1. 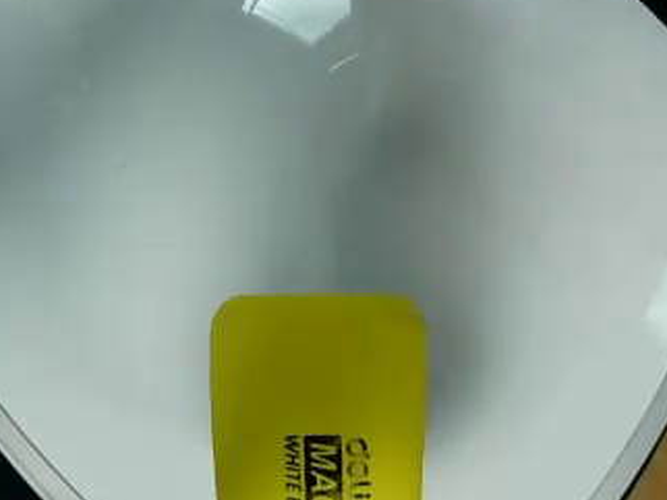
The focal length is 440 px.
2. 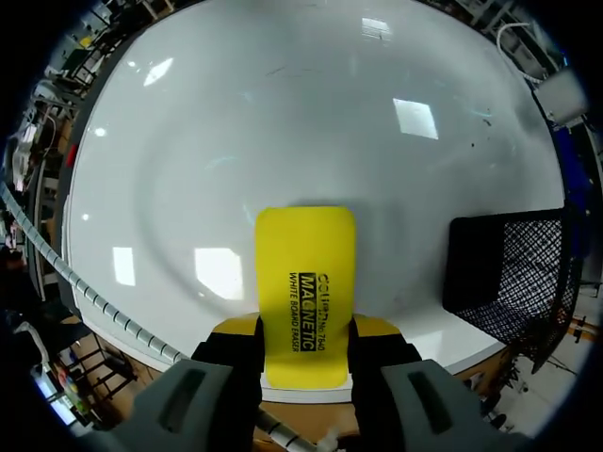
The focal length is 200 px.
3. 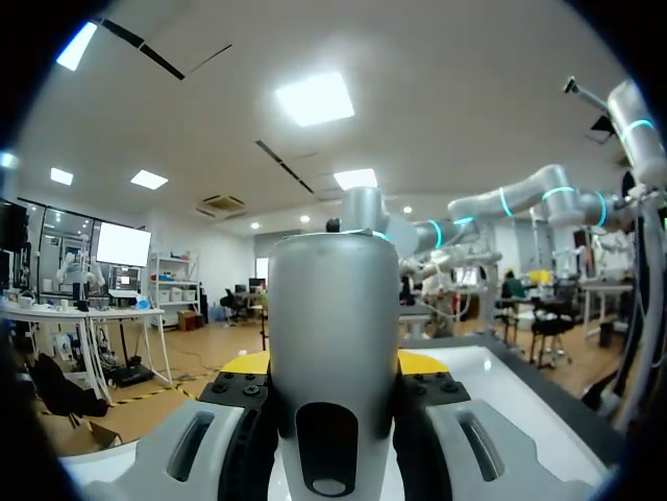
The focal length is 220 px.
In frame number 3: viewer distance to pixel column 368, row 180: 341.6 centimetres.
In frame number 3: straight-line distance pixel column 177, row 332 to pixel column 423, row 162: 504.3 centimetres.
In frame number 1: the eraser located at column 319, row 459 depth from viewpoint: 8.2 centimetres.
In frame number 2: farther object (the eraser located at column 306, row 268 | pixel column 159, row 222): Pixel column 159, row 222.
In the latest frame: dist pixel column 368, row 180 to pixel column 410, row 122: 146.2 centimetres.
